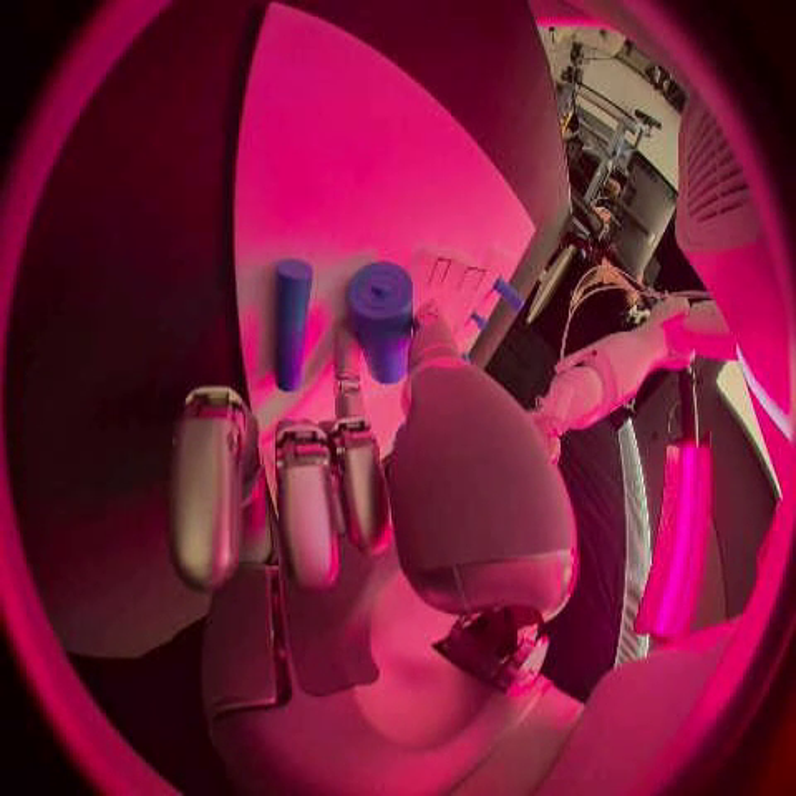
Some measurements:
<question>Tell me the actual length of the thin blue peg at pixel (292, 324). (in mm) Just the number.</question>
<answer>47</answer>
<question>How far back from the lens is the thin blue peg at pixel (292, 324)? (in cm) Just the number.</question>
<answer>8.1</answer>
